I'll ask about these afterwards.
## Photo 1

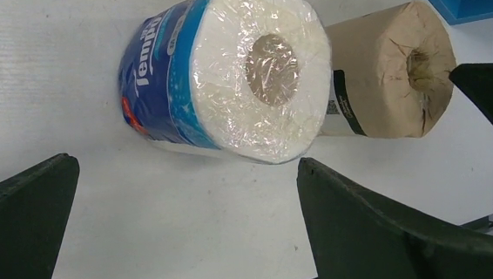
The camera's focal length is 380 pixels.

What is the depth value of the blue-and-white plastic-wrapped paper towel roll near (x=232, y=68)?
Somewhere near 20 centimeters.
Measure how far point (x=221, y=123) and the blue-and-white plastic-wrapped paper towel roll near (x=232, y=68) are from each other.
My estimate is 3 centimeters.
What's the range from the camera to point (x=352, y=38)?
Depth: 30 centimeters.
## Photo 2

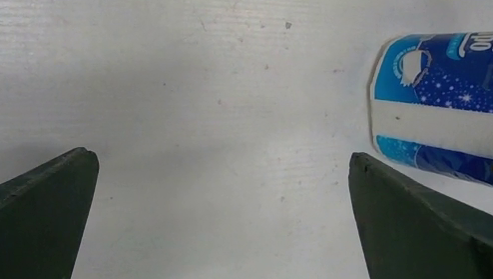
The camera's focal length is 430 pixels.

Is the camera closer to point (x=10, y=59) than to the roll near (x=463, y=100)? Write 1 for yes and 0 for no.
1
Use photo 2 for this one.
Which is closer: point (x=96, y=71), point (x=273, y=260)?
point (x=96, y=71)
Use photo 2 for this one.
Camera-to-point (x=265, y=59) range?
27 centimeters.
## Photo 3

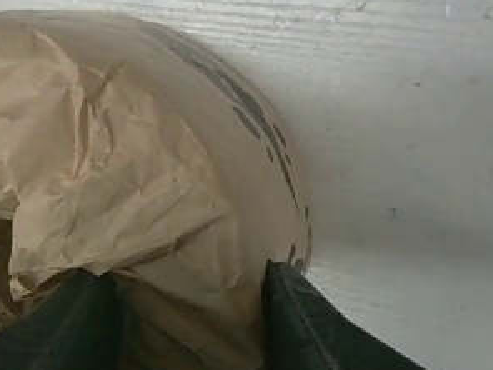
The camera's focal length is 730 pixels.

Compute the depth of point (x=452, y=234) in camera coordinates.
23 centimeters from the camera.
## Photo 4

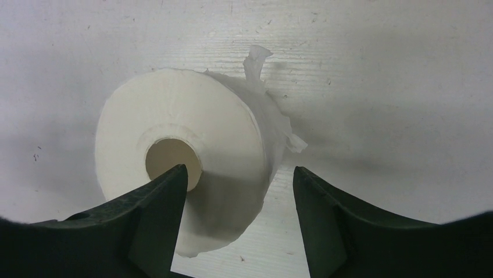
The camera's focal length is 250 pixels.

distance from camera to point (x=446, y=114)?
Its depth is about 19 centimeters.
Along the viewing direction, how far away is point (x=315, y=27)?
Depth: 20 centimeters.
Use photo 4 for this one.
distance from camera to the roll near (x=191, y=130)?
Looks like 14 centimeters.
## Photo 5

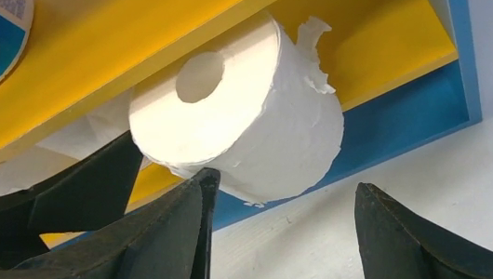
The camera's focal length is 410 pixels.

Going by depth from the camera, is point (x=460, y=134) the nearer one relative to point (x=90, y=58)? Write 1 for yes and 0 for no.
0
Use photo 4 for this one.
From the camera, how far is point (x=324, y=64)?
I'd say 21 centimeters.
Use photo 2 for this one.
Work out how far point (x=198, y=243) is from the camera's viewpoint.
Roughly 26 centimeters from the viewpoint.
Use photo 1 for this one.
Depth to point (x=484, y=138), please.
Around 66 centimeters.
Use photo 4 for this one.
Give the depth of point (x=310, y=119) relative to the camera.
Around 22 centimeters.
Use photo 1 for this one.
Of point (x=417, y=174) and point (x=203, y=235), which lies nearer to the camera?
Looks like point (x=203, y=235).
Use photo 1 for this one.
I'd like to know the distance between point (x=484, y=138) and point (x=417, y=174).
About 20 centimeters, straight-line.
